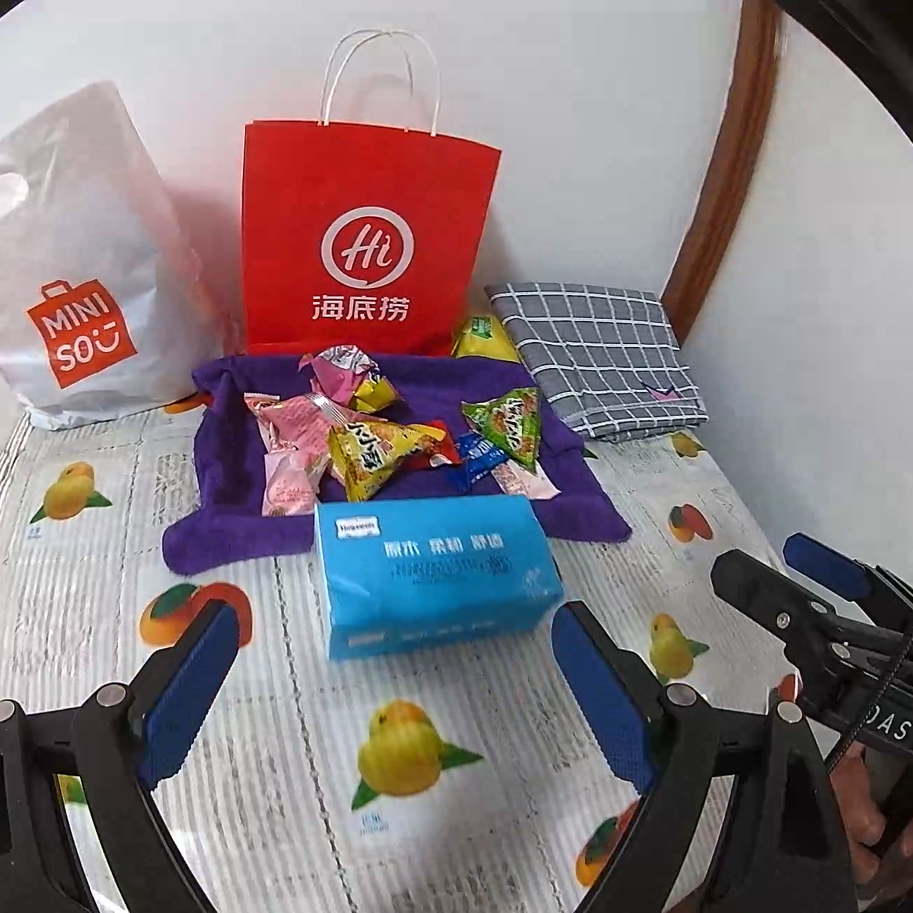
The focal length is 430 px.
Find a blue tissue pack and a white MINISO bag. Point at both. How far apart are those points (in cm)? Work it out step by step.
Blue tissue pack: at (432, 572), depth ≈ 25.3 cm
White MINISO bag: at (77, 274), depth ≈ 24.1 cm
Gap in the image plane ≈ 35.0 cm
Depth gap = 25.3 − 24.1 = 1.2 cm
Straight-line distance = √(gap in the image plane² + depth gap²) = √(35.0² + 1.2²) = 35.0 cm
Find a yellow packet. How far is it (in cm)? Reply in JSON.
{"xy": [482, 337], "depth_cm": 48.2}
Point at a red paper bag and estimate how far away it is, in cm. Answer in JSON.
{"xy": [362, 220], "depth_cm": 32.4}
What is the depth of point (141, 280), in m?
0.28
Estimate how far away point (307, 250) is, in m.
0.34
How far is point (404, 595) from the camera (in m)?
0.24
